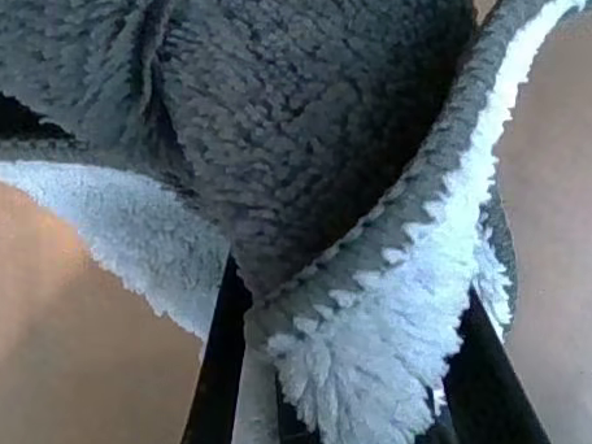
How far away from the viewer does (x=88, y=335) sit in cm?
40.9

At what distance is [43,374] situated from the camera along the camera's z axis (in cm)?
41.0

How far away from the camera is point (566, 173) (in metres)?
0.496

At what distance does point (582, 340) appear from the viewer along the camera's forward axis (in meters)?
0.614

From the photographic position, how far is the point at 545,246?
529 mm

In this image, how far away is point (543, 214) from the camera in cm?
51.0

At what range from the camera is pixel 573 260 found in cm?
55.0

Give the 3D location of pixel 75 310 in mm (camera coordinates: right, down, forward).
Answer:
(-106, 43, 397)

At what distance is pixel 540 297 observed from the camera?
558mm

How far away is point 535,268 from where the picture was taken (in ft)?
1.763
